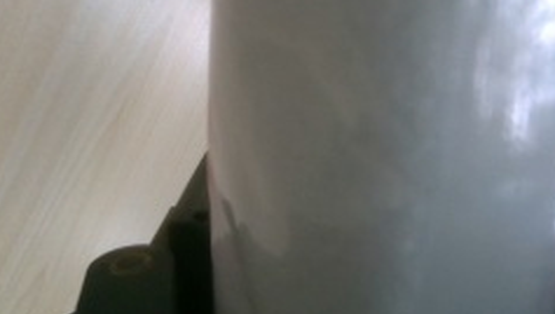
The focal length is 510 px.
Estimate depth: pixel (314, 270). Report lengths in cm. 6.3cm
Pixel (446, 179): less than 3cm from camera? no
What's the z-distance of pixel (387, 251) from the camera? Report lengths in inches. 2.4in
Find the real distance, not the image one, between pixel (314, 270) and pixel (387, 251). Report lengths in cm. 0.9cm
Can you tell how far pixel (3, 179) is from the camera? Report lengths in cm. 22.4cm
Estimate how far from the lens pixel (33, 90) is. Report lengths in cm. 21.5cm
